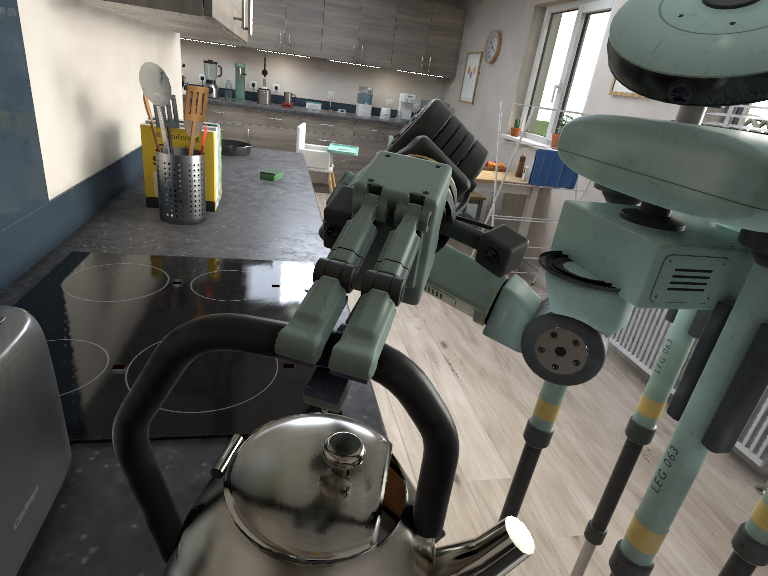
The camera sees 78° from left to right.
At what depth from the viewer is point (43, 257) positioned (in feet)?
3.216

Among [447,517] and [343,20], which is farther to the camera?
[343,20]

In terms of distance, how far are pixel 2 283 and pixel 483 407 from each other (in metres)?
1.856

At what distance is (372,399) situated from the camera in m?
0.690

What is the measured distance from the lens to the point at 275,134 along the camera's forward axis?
5.204 m

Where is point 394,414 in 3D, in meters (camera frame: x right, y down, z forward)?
(0.046, 0.553, 2.058)

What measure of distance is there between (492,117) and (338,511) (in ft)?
15.954

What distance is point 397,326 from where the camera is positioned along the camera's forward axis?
2800mm

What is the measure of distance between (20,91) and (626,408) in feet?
8.406

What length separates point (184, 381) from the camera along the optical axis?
66.2cm

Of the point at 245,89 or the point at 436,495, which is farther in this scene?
the point at 245,89

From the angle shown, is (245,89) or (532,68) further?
(245,89)

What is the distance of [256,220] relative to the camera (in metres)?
1.395

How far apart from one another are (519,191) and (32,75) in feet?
10.651

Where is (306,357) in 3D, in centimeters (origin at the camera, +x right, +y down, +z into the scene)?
(-3.4, 3.1, 20.8)

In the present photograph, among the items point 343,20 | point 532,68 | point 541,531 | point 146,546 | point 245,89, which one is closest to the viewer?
point 146,546

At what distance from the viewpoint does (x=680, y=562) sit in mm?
1556

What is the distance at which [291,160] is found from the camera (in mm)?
2359

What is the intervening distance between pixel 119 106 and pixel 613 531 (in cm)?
214.8

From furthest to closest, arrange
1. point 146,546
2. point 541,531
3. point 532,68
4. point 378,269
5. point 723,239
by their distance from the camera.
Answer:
point 532,68 → point 541,531 → point 723,239 → point 146,546 → point 378,269

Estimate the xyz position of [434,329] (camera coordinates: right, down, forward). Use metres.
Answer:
(0.303, 0.249, 2.826)

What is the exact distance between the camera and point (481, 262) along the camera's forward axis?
1.033ft

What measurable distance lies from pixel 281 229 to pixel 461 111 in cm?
461.4
